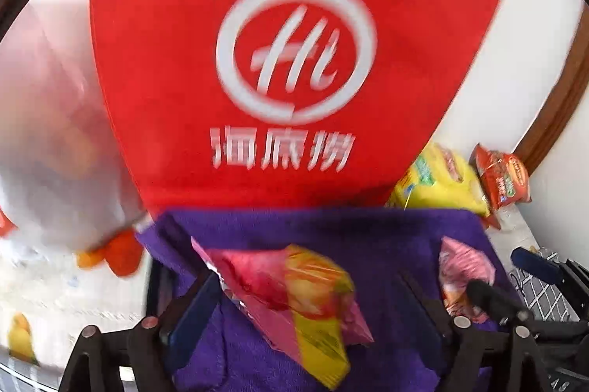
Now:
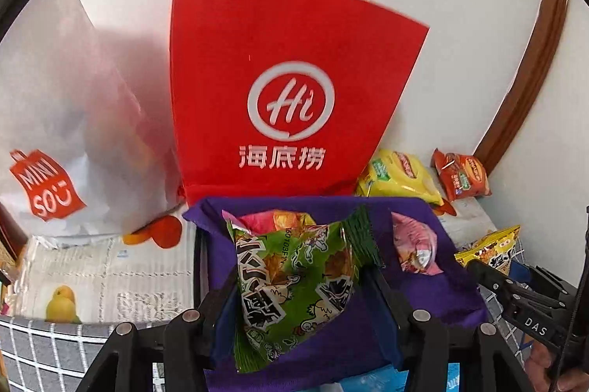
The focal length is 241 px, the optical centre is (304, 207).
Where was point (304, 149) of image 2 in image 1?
[320, 136]
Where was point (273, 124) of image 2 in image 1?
[264, 92]
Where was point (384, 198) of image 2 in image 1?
[427, 211]
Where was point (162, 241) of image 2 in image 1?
[119, 266]
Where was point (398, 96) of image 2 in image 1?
[469, 61]
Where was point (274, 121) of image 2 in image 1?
[266, 87]
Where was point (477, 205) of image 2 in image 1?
[519, 215]
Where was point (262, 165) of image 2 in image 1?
[249, 163]
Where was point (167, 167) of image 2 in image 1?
[121, 164]
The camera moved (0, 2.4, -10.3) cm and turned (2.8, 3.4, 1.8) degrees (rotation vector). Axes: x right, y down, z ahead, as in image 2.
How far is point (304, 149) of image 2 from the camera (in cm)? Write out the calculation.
Same point in image 1: (320, 136)
Lens distortion: small
With the camera's turn undone = (320, 136) rotated by (-2.8, -3.4, -1.8) degrees = (304, 149)
Parallax in x = 304 - 304 = 0 px, too small to triangulate
Estimated depth ≈ 25.5 cm
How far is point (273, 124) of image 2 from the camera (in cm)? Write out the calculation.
Same point in image 1: (264, 92)
Lens distortion: too large to triangulate
Estimated depth ≈ 22.4 cm
